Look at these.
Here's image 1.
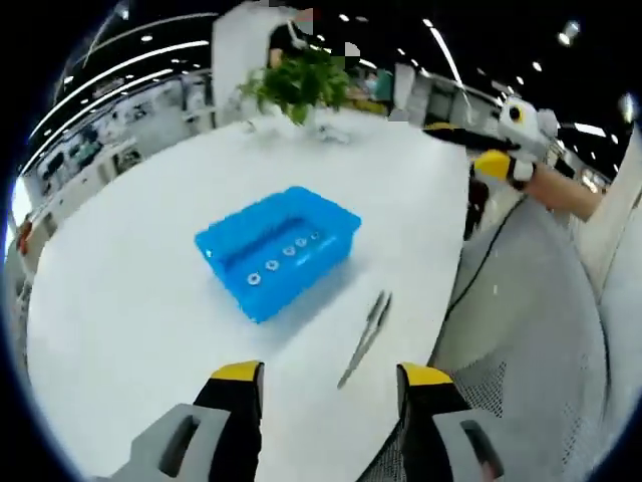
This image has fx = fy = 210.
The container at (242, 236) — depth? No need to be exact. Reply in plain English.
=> 25 cm from the camera.
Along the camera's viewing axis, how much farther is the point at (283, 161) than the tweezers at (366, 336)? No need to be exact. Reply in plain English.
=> Estimated 27 cm.
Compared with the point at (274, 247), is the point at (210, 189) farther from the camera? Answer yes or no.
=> yes
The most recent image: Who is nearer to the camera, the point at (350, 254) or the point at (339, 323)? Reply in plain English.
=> Going with the point at (339, 323).
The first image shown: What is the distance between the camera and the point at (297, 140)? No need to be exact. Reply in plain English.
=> Maybe 61 cm.
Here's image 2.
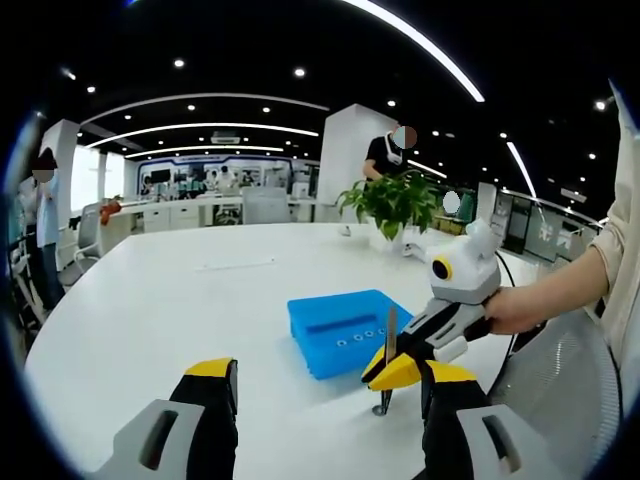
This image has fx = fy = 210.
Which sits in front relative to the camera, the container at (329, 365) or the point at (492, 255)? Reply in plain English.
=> The point at (492, 255) is closest.
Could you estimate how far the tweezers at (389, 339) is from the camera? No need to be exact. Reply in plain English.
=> Looks like 18 cm.
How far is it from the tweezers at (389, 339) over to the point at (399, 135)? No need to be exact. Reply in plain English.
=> roughly 167 cm
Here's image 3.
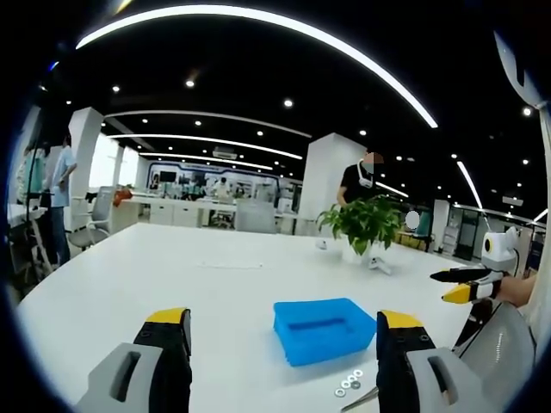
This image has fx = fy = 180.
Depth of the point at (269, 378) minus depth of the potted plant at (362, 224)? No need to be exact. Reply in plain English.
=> Something like -49 cm.
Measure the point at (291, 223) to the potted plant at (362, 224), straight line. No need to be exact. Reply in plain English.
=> Approximately 324 cm.
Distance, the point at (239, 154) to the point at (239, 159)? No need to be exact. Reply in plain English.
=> Straight line: 15 cm.
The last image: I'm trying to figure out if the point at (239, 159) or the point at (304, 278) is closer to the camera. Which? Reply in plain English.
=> That's the point at (304, 278).
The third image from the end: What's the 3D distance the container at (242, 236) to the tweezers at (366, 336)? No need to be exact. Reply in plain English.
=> They're about 19 cm apart.
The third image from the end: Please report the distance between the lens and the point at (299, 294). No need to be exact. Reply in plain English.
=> 23 cm from the camera.
